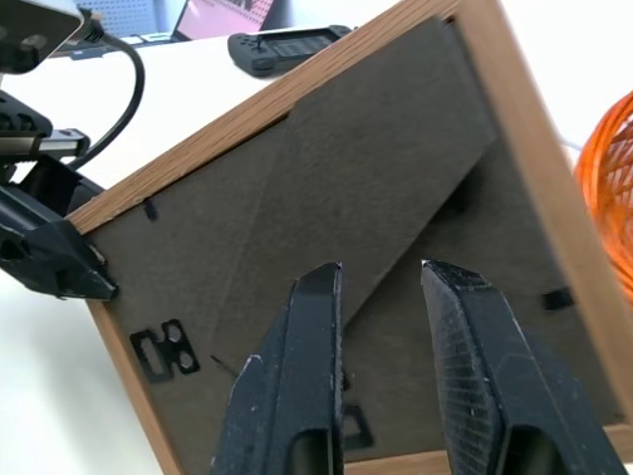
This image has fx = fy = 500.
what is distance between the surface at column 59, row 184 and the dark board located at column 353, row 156 5.7 inches
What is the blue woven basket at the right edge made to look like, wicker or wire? The woven item at the right edge is orange, not blue, and it looks like it is made of thin strands.
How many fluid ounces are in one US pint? There are 16 US fluid ounces in one US pint.
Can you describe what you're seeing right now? I see the back of a wooden picture frame with a dark backing board on a white table, with my gripper's black fingers in front of it, another black gripper at the left, and a handheld device, part of a laptop and an orange woven item around it.
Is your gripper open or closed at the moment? My gripper is open, with a gap between its two fingers.
